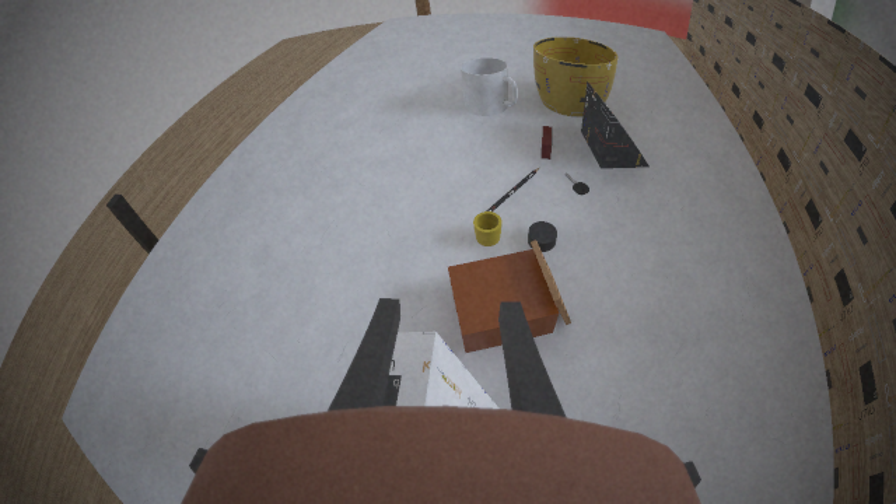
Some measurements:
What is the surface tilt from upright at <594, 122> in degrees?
0
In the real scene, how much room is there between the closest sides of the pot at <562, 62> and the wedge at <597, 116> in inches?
1.4
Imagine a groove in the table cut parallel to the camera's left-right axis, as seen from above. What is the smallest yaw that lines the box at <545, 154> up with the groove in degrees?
76
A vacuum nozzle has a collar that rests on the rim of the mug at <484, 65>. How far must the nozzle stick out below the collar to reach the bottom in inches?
3.4
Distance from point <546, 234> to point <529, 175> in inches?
5.3
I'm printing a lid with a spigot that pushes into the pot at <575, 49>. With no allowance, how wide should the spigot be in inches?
6.5
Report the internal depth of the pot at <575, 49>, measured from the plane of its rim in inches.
4.8
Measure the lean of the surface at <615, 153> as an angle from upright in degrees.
0
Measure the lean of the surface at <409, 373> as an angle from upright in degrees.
78
